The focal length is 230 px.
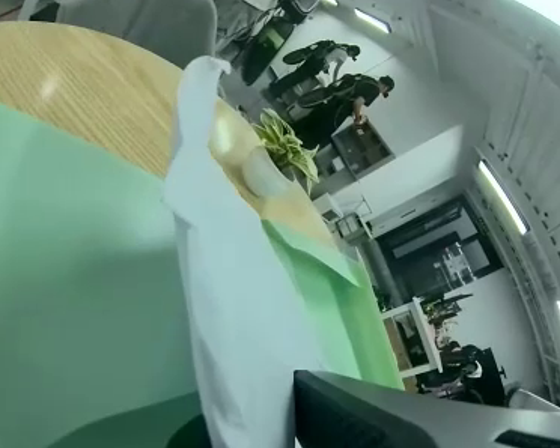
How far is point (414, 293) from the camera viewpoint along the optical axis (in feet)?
14.14

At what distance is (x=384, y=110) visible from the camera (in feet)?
10.43

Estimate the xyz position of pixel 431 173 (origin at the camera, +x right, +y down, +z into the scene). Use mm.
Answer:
(2436, -892, 3326)

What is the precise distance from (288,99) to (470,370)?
488.0 cm

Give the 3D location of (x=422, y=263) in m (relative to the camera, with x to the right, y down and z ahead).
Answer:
(3.136, 0.799, 4.464)

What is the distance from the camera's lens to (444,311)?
2154mm

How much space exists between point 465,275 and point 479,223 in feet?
3.85

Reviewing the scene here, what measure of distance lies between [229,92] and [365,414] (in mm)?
3064

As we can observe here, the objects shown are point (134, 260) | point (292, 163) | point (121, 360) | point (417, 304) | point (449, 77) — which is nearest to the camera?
point (121, 360)

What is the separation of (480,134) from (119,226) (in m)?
4.32

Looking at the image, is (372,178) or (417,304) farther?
(372,178)

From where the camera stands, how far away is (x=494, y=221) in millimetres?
3387

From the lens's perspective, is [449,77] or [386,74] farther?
[386,74]

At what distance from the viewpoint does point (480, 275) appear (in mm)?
3622

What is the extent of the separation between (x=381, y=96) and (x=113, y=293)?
414.3 centimetres

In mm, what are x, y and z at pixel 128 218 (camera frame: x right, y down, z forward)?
(-92, -6, 127)

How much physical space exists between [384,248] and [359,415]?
18.245 feet

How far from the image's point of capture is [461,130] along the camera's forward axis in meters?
2.63

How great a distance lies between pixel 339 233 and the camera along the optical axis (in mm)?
3649

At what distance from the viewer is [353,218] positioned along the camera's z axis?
362.5 cm

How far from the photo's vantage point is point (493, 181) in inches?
97.51

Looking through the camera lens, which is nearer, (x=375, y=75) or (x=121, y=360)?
(x=121, y=360)

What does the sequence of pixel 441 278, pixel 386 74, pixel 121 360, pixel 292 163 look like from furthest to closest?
pixel 441 278
pixel 386 74
pixel 292 163
pixel 121 360
